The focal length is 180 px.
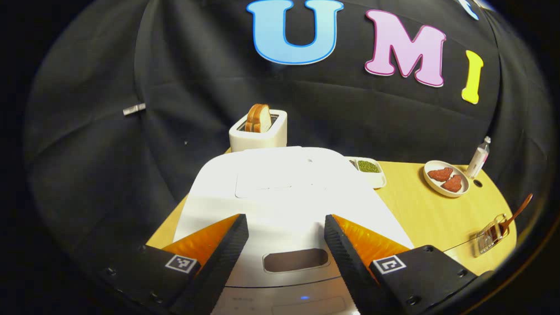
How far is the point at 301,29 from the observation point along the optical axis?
422 millimetres

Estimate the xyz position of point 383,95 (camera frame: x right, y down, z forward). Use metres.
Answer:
(0.358, -0.238, 0.501)

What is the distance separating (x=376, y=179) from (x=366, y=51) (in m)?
0.466

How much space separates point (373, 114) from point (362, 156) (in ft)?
0.623

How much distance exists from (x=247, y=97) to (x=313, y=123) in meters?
0.255

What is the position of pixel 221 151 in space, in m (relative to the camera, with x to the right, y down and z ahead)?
(-0.244, -0.024, 0.707)

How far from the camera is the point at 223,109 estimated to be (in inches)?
24.23

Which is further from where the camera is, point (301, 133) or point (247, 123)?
point (301, 133)

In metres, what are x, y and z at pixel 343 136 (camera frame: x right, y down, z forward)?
(0.231, -0.085, 0.608)

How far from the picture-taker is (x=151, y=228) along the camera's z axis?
651 mm

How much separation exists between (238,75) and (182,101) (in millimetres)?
262

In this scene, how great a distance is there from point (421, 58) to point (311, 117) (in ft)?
1.675

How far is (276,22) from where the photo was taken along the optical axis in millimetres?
416

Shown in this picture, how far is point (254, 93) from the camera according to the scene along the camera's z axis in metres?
0.571

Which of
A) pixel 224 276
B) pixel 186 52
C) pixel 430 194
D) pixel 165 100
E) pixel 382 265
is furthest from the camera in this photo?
pixel 165 100

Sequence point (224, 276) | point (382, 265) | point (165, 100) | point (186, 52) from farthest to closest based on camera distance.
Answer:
point (165, 100) > point (186, 52) > point (224, 276) > point (382, 265)

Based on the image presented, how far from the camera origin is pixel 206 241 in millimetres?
110

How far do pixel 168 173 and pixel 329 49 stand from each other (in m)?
0.886

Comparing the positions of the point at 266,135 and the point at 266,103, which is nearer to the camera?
the point at 266,135

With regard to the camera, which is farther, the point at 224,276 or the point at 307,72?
the point at 307,72

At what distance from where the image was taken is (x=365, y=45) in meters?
0.417

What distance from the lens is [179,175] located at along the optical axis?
0.754 meters

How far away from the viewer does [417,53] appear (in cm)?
37.1
